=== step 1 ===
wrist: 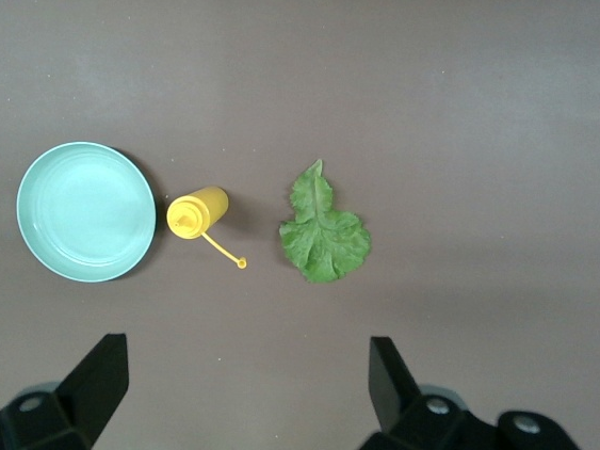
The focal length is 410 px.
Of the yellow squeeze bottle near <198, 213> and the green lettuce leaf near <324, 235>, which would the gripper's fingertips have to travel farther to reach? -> green lettuce leaf
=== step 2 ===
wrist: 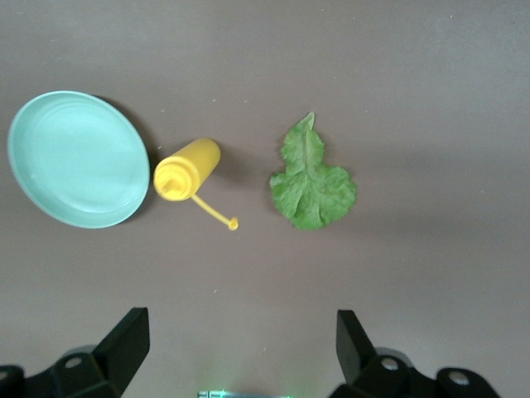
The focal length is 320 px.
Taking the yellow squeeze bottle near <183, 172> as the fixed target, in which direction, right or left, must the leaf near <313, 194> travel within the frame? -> left
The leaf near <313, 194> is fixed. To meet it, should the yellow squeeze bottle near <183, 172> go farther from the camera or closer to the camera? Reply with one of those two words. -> farther
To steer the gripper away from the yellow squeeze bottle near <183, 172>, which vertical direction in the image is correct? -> down
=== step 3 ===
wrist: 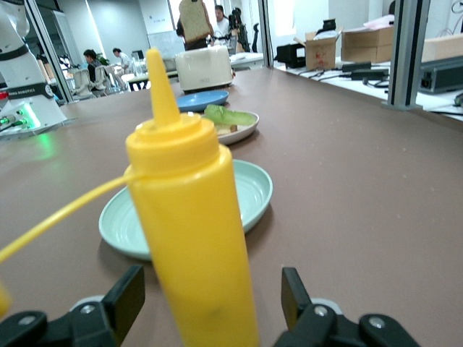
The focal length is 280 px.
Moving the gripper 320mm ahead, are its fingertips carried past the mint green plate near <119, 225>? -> yes
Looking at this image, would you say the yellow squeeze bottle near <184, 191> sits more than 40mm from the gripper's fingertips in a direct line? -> yes
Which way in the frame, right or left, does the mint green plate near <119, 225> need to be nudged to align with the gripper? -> right
